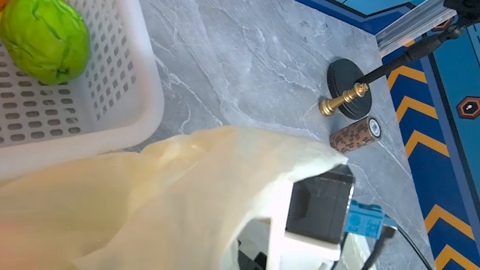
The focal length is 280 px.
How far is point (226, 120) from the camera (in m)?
0.391
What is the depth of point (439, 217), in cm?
63.3
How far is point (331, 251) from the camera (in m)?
0.138
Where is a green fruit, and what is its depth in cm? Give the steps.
Position in the image: (44, 30)
Endpoints: (19, 68), (71, 7)
Size in the image = sqrt((71 - 19)^2 + (68 - 7)^2) = 80 px
Real size: about 6.4 cm
Depth = focal length * real size / size in the image = 280 * 6.4 / 80 = 22.4 cm
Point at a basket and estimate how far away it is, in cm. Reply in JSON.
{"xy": [30, 125], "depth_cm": 26.3}
